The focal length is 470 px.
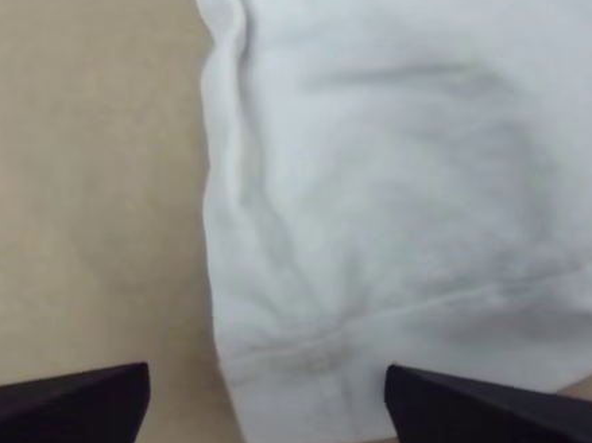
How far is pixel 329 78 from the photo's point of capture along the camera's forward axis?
12.9 cm

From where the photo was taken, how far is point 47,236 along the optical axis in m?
0.131

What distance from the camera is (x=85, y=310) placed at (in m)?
0.129

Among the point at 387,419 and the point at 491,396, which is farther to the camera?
the point at 387,419

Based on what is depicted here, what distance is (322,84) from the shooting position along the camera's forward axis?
0.129m

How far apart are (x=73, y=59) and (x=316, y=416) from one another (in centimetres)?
13.7

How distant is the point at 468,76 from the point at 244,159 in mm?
72

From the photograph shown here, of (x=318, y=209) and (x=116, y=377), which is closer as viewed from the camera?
(x=116, y=377)

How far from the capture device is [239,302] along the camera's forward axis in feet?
0.412

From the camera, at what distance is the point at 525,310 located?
125 millimetres

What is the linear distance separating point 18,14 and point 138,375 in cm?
13.6

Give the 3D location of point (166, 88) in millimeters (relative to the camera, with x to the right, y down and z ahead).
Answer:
(-39, -41, 134)

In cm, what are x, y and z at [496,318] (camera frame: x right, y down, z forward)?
(5.9, 2.7, 12.6)

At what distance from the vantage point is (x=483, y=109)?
12.9 cm

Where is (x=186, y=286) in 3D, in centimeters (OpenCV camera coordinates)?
(-3.1, 1.8, 13.0)

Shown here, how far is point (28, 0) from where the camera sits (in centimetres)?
13.7

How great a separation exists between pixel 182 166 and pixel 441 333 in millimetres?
89

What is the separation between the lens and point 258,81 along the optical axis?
5.11 inches

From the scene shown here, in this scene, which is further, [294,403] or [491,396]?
[294,403]

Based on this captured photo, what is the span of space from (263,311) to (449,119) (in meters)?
0.077

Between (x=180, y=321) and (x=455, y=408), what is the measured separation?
0.268ft
